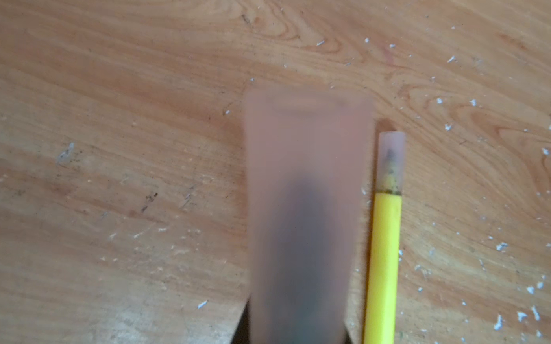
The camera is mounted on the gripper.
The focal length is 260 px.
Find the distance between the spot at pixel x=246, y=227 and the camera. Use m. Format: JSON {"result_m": 0.157}
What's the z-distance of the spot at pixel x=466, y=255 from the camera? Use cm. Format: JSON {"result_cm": 17.4}
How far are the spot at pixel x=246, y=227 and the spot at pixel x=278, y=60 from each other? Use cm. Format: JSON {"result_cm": 9.7}
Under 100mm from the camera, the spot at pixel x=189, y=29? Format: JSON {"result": false}
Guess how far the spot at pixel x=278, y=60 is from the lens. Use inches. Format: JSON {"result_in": 6.4}
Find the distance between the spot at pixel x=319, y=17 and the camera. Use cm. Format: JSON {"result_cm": 16.7}
